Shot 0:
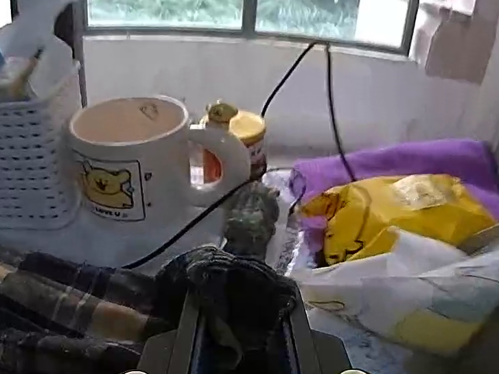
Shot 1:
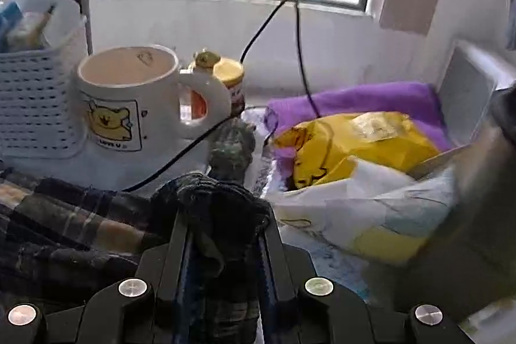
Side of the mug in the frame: left.
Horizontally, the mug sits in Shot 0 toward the left.
